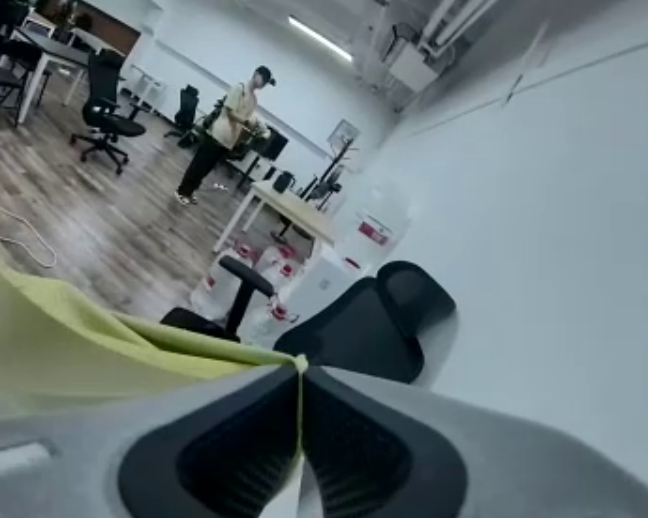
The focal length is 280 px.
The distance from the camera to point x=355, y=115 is 4.9 m.
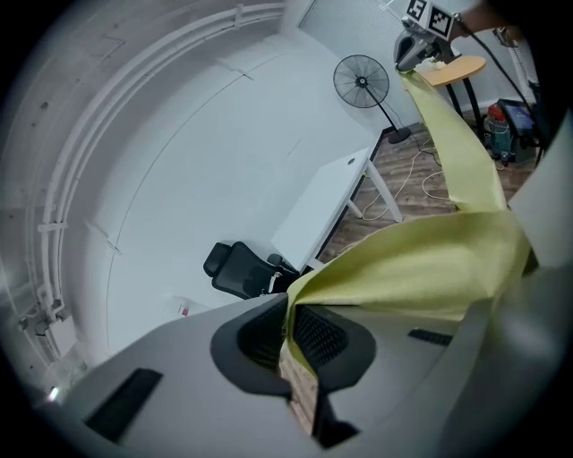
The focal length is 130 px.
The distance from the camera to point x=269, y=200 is 1.5 m.
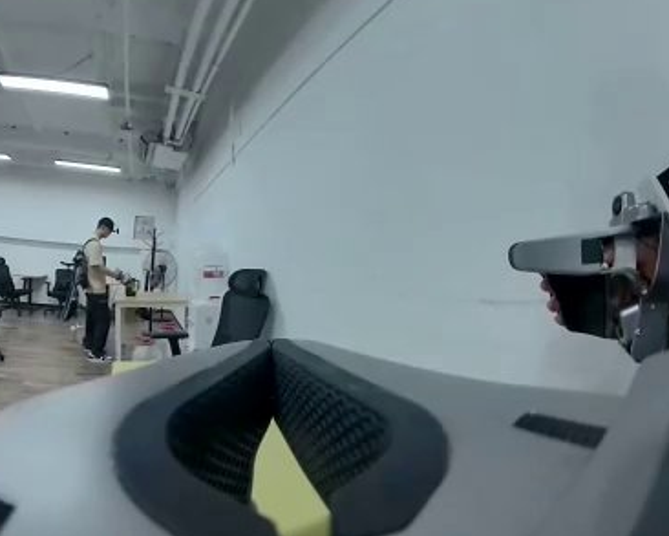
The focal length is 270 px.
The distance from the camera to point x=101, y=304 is 2.5 m.
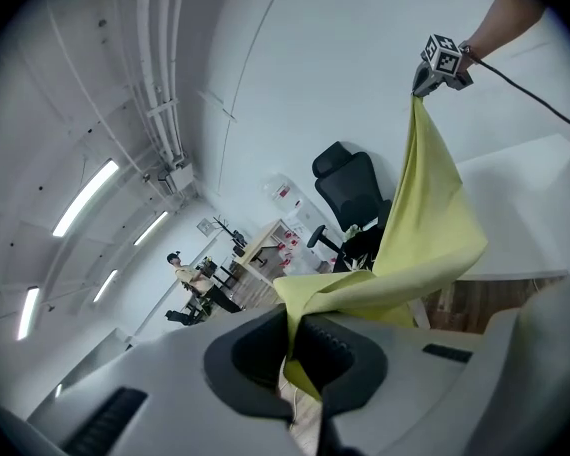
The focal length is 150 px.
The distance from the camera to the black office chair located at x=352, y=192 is 1.1 m.
